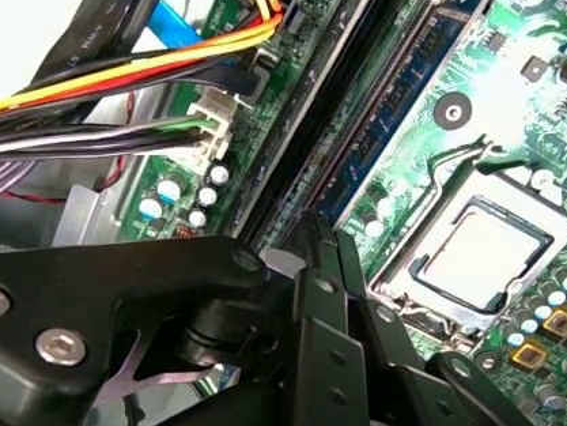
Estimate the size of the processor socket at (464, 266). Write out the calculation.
Real size ≈ 5.5 cm
Opposite edges: (430, 311), (526, 188)
Apparent size = √((526 − 430)² + (311 − 188)²) = 156 px
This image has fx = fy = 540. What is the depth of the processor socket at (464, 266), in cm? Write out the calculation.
Distance = focal length × real size / apparent size = 540 × 5.5 / 156 = 19.0 cm
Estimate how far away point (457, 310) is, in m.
0.204
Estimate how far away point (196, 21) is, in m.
0.164
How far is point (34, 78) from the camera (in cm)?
12.3
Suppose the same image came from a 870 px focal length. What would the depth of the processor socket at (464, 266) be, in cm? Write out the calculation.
Distance = focal length × real size / apparent size = 870 × 5.5 / 156 = 30.7 cm
